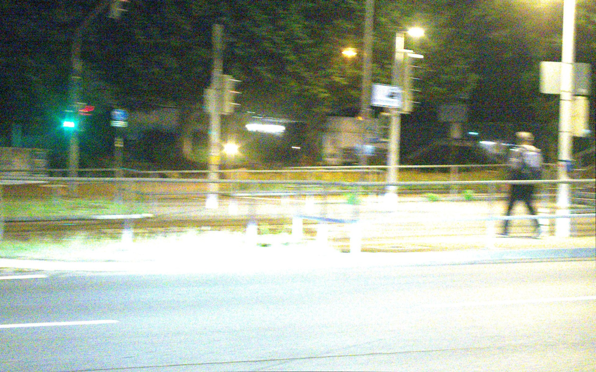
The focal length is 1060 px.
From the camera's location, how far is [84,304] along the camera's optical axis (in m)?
9.86

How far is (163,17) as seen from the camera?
42280 mm

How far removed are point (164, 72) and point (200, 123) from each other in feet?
18.9

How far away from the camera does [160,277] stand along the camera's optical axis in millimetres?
11713

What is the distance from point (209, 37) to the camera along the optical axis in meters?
43.3

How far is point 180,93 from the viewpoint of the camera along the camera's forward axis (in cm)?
4878

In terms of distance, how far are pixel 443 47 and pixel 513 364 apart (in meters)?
36.8

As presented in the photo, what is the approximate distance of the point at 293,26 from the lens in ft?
138

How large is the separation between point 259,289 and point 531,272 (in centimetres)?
358

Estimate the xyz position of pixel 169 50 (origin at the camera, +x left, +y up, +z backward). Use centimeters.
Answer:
(518, 536, -4345)

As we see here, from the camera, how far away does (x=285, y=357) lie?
7778mm

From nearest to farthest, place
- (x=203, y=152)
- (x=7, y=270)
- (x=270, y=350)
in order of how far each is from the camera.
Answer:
1. (x=270, y=350)
2. (x=7, y=270)
3. (x=203, y=152)

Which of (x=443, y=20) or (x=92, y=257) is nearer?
(x=92, y=257)

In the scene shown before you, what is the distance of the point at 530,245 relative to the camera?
14.8 m

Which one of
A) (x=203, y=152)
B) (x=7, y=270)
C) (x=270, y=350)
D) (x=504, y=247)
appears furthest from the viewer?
(x=203, y=152)

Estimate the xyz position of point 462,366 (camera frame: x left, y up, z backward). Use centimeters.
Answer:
(-119, -131, -762)

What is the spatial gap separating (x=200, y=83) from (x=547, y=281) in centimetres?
3398

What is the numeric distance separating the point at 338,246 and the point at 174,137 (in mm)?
36425

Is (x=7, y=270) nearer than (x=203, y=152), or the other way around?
(x=7, y=270)

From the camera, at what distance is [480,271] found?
41.3 ft

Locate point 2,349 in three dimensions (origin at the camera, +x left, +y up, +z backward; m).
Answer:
(2.16, -1.23, -7.83)

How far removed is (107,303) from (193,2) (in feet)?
113
